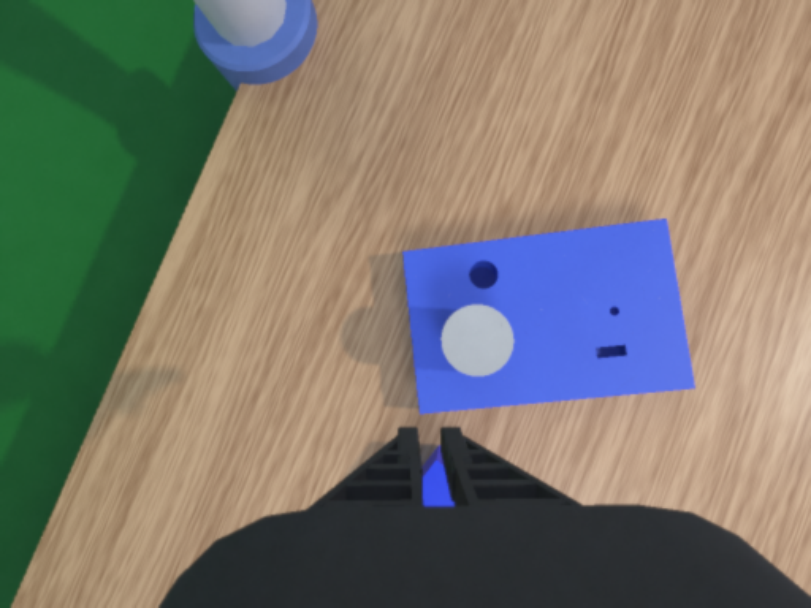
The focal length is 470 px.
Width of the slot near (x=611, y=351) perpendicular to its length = 0.7 cm
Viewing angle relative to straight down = 8 degrees
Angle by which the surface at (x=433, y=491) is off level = 0 degrees
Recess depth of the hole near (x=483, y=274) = 2.3 cm
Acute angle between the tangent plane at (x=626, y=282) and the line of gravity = 90 degrees
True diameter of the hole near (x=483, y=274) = 1.8 cm
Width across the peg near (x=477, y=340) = 3.9 cm
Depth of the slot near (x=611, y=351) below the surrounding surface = 1.3 cm
